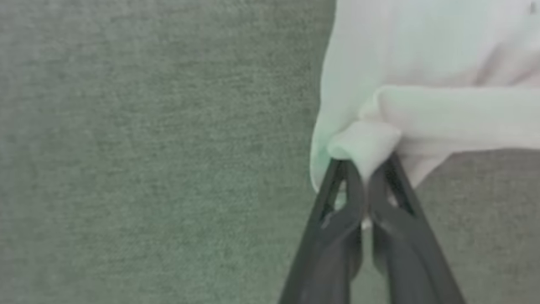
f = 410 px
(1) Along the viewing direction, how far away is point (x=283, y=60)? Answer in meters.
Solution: 0.109 m
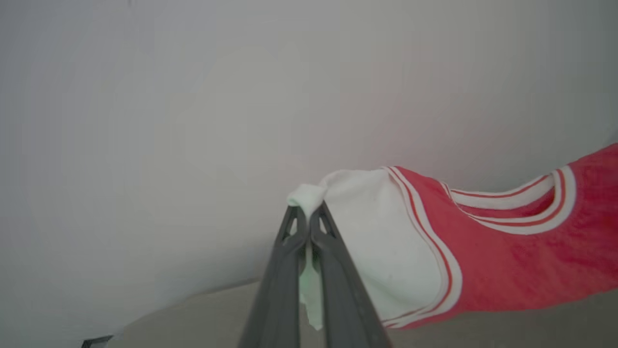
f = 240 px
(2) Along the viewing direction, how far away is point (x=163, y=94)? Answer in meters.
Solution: 0.266 m
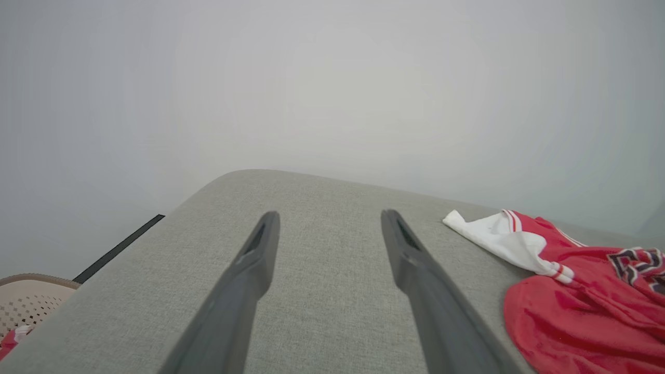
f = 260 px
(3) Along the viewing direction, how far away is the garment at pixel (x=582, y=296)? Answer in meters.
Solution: 0.231 m
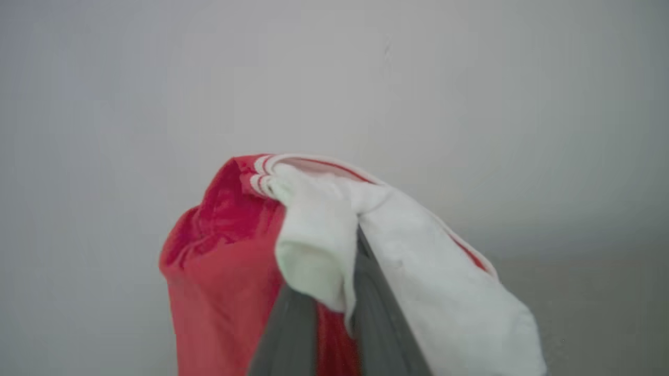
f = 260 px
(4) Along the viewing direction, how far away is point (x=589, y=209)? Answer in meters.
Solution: 0.439 m
